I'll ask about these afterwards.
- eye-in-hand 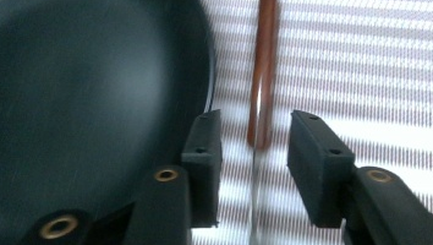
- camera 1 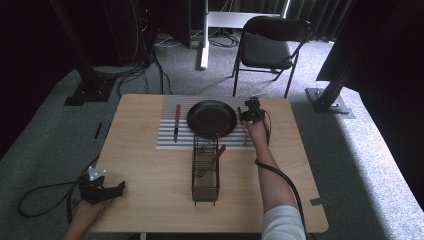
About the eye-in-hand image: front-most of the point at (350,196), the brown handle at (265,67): the point at (350,196)
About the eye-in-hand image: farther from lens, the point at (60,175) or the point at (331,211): the point at (60,175)
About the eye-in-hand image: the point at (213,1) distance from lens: 18.0 centimeters
